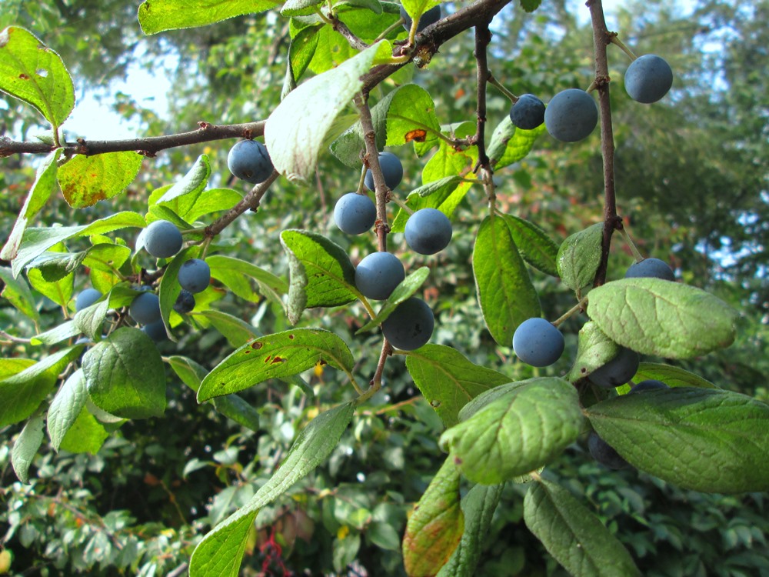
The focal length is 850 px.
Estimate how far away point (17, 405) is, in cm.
27.4
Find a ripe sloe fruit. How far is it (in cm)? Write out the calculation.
Pixel: (537, 342)
Opposite edges: (515, 329), (560, 355)
Size in pixels = √((560 − 515)² + (355 − 329)²) = 52 px
Actual size ≈ 1.3 cm
Depth = focal length × actual size / size in pixels = 850 × 1.3 / 52 = 21.2 cm
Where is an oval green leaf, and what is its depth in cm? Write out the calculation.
Pixel: (661, 317)
Opposite edges: (587, 305), (734, 329)
Size in pixels = √((734 − 587)² + (329 − 305)²) = 149 px
Actual size ≈ 3.1 cm
Depth = focal length × actual size / size in pixels = 850 × 3.1 / 149 = 17.7 cm
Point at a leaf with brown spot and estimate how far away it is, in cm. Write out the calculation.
Pixel: (276, 361)
Opposite edges: (201, 384), (344, 342)
Size in pixels = √((344 − 201)² + (384 − 342)²) = 149 px
Actual size ≈ 3.8 cm
Depth = focal length × actual size / size in pixels = 850 × 3.8 / 149 = 21.7 cm
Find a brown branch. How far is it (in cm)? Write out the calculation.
Pixel: (375, 172)
Opposite edges: (363, 98), (386, 249)
Size in pixels = √((386 − 363)² + (249 − 98)²) = 153 px
Actual size ≈ 3.8 cm
Depth = focal length × actual size / size in pixels = 850 × 3.8 / 153 = 21.1 cm
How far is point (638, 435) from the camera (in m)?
0.186
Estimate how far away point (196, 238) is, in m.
0.273
